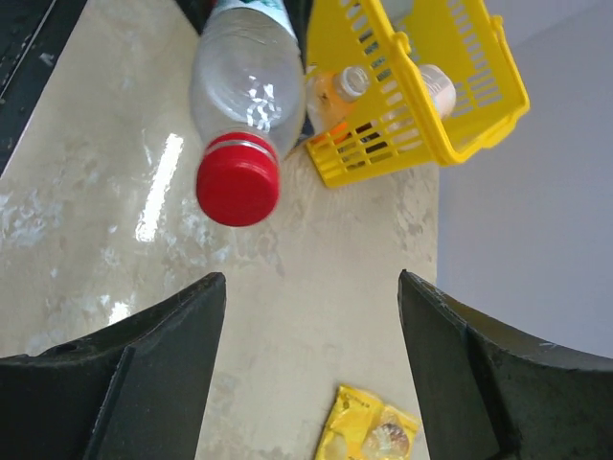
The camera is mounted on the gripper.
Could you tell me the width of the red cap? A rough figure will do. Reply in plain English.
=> roughly 3 cm
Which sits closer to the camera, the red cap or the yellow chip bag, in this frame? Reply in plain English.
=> Closer: the red cap
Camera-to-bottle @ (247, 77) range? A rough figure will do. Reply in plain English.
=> About 16 cm.
